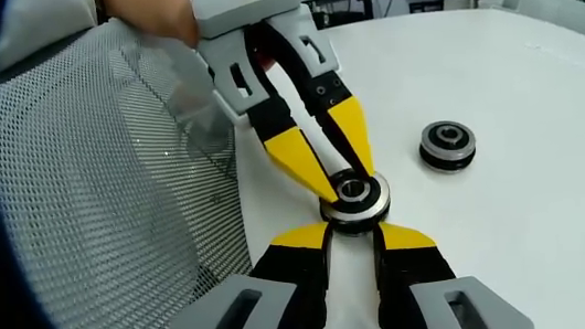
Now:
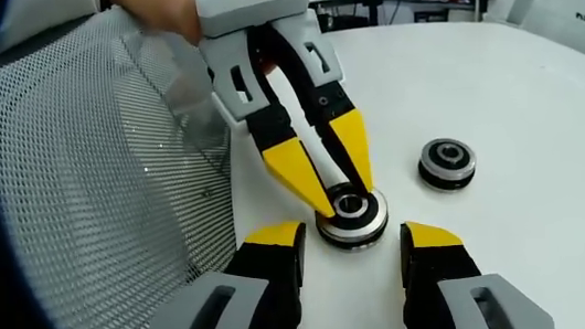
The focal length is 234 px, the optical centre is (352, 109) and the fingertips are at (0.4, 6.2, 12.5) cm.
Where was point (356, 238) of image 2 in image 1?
[360, 221]
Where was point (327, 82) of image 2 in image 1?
[323, 72]
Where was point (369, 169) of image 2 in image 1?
[369, 154]
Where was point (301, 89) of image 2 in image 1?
[300, 82]
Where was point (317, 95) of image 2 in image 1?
[314, 85]
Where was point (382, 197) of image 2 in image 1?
[384, 180]
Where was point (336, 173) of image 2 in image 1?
[337, 160]
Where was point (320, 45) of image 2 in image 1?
[315, 38]
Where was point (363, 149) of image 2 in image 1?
[363, 135]
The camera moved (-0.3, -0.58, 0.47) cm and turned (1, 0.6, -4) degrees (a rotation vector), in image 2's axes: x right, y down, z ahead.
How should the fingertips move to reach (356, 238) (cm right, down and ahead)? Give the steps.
Match in image 1: (360, 221)
Lens distortion: too large to triangulate
Estimated depth ≈ 10.8 cm
Right of the camera ≈ 0.2 cm
Down from the camera ≈ 6.7 cm
From the fingertips = (right, down, depth) - fingertips = (0.2, 6.7, 10.8) - (0.4, 6.2, 12.5) = (-0.2, 0.5, -1.7) cm
Between the fingers? yes
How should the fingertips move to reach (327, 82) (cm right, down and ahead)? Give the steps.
Match in image 1: (323, 72)
Lens distortion: small
Corrected for the turn = (323, 72) rotated by (-1, -0.6, 4) degrees = (323, 74)
Parallax in y = 74 - 82 = -8 px, too small to triangulate
Estimated depth ≈ 13.9 cm
Right of the camera = (x - centre x) × depth / focal length = (327 - 352) × 13.9 / 234 = -1.5 cm
Down from the camera = (y - centre y) × depth / focal length = (82 - 109) × 13.9 / 234 = -1.6 cm
From the fingertips = (right, down, depth) - fingertips = (-1.5, -1.6, 13.9) - (0.4, 6.2, 12.5) = (-1.9, -7.8, 1.4) cm
Between the fingers? no
